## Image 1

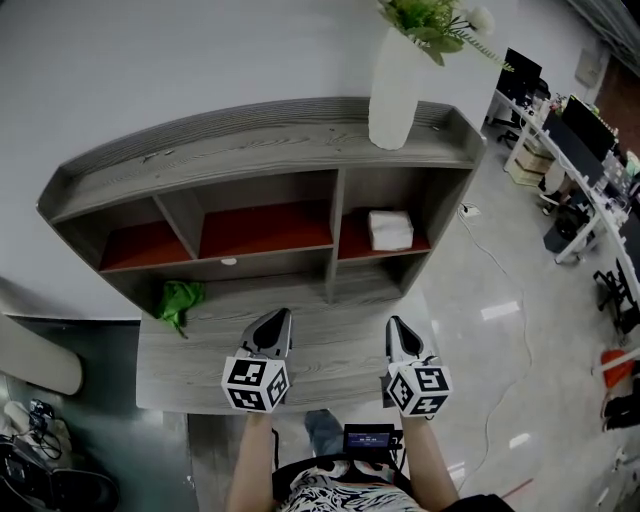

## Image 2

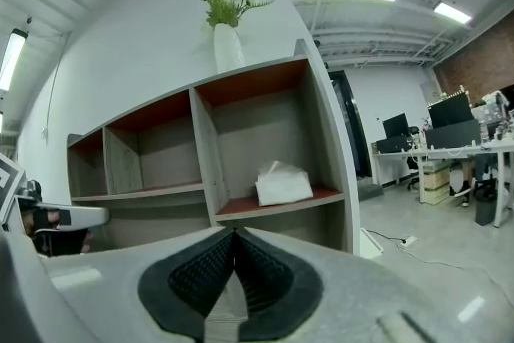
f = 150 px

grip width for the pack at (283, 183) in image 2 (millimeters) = 102
